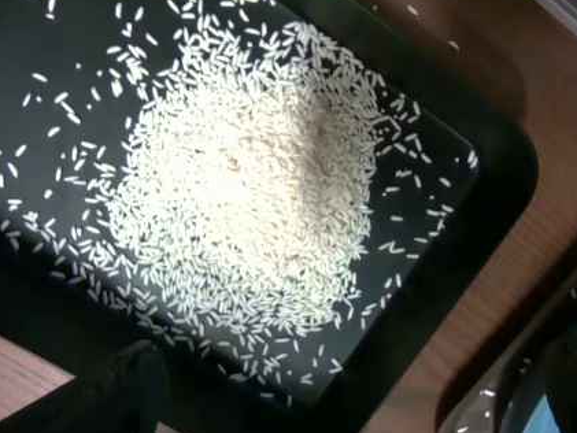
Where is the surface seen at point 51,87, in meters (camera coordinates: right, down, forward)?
(-0.105, -0.058, 0.213)

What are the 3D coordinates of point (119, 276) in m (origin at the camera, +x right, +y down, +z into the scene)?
(-0.079, 0.028, 0.227)

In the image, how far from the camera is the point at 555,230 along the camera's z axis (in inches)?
8.39

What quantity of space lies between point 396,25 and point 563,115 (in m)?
0.10

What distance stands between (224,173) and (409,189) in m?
0.09

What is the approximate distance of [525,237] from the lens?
8.45 inches

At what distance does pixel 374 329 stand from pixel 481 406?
0.08 meters

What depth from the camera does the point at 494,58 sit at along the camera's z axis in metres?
0.20

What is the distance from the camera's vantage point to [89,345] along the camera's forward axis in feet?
0.70

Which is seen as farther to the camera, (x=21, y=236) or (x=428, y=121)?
(x=21, y=236)

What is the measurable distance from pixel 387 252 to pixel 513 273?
0.07 m

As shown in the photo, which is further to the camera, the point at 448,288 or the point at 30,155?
the point at 30,155

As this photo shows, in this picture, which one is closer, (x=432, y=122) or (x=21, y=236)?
(x=432, y=122)

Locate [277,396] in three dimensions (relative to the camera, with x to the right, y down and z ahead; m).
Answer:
(-0.005, 0.093, 0.234)

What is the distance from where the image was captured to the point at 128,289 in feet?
0.75

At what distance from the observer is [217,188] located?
21.6 cm

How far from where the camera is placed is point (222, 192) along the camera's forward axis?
0.708 feet

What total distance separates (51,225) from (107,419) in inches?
6.44

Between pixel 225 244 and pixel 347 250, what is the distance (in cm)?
5.9

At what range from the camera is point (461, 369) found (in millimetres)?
229

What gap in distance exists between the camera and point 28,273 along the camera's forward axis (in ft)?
0.75
